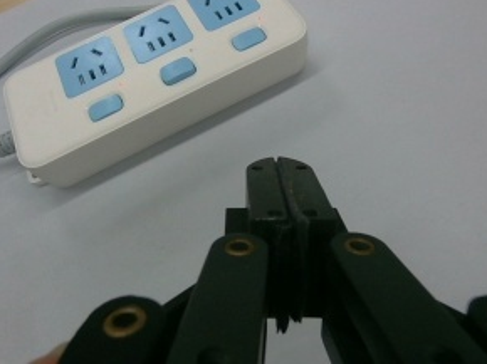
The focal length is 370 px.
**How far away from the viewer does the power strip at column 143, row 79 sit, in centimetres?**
19.3 centimetres

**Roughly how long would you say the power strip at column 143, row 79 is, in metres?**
0.164 metres

